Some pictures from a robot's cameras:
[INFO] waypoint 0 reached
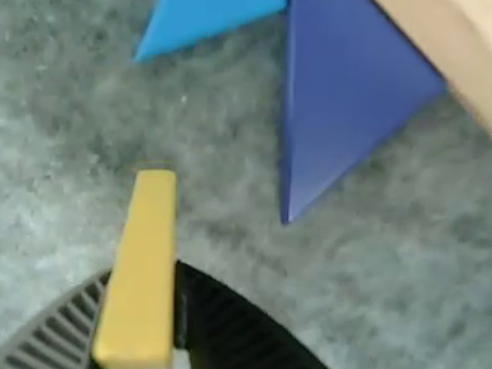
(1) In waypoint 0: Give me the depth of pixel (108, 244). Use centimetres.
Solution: 14 cm
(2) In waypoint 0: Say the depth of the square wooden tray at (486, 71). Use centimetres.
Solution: 13 cm
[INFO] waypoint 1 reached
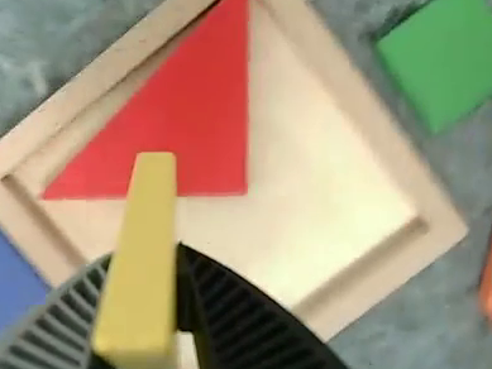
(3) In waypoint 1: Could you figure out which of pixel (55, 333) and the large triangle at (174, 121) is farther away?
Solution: the large triangle at (174, 121)
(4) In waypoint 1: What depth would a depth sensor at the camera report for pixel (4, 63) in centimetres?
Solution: 18 cm
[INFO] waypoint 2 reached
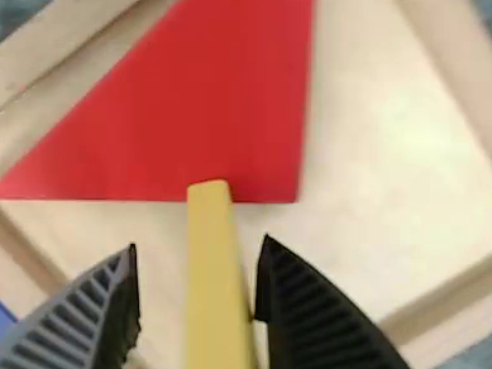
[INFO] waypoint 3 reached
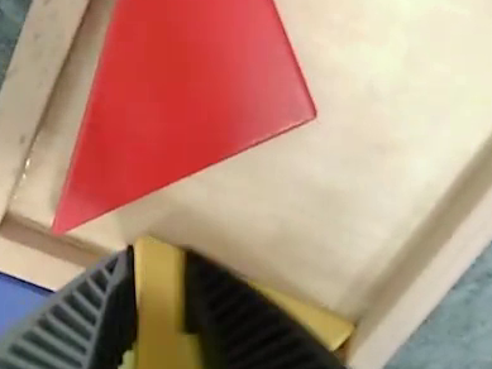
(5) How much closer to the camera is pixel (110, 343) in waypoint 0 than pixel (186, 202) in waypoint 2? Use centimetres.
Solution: 3 cm
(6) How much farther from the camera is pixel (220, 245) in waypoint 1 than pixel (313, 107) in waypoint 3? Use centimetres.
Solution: 7 cm
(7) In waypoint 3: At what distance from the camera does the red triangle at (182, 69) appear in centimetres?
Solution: 12 cm
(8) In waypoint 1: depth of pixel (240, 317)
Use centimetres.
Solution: 10 cm
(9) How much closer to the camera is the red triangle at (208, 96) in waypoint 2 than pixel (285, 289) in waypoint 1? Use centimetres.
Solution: 8 cm
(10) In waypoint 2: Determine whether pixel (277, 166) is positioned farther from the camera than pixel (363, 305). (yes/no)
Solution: no
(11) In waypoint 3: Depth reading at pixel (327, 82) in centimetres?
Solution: 13 cm
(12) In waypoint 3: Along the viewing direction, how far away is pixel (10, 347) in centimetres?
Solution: 9 cm
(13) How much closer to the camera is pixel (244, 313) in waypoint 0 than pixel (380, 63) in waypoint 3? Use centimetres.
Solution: 2 cm
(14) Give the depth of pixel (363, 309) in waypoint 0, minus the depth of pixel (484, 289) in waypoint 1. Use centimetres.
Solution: -5 cm
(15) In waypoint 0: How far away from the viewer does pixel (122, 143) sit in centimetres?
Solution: 13 cm
